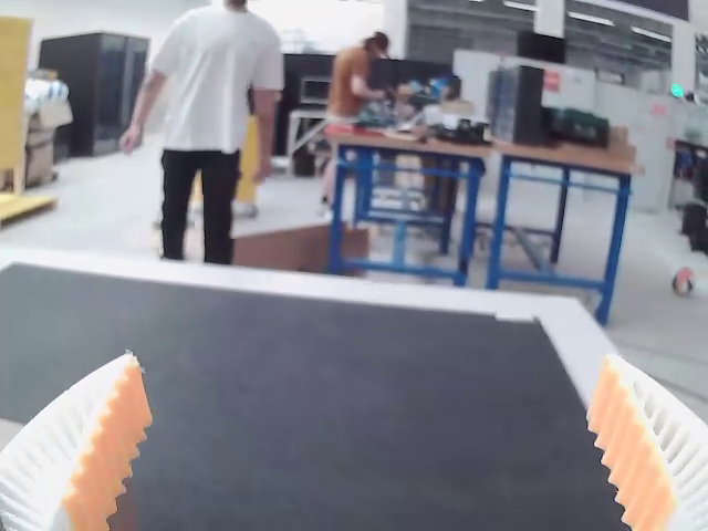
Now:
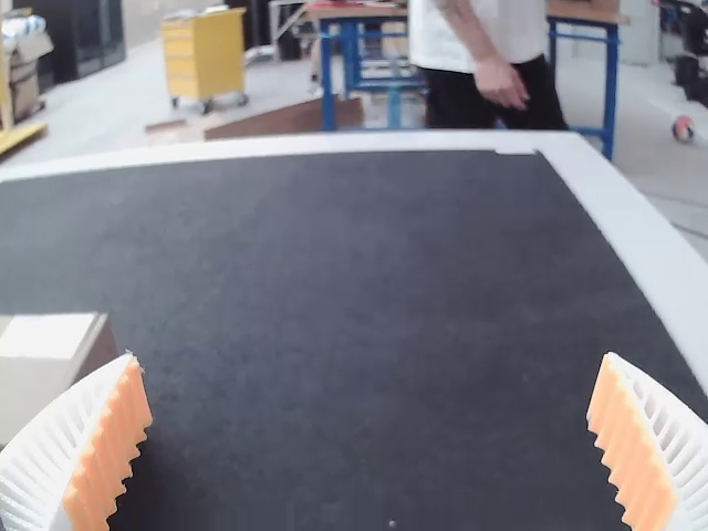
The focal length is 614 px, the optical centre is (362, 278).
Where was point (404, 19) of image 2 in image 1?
[420, 154]
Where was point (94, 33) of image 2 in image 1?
[114, 112]
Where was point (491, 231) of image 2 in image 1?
[481, 402]
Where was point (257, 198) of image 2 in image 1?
[261, 339]
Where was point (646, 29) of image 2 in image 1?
[659, 174]
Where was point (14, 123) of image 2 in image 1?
[25, 189]
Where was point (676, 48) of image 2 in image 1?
[686, 194]
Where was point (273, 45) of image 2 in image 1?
[288, 158]
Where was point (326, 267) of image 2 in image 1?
[322, 422]
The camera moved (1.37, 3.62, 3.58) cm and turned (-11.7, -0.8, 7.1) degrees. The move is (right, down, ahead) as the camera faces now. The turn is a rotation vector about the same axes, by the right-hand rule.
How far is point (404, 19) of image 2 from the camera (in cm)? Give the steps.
Match in image 1: (420, 154)
Lens distortion: too large to triangulate
Estimated depth ~ 274.6 cm
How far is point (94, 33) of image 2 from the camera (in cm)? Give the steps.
Match in image 1: (114, 112)
Lens distortion: too large to triangulate
Estimated depth ~ 671.5 cm
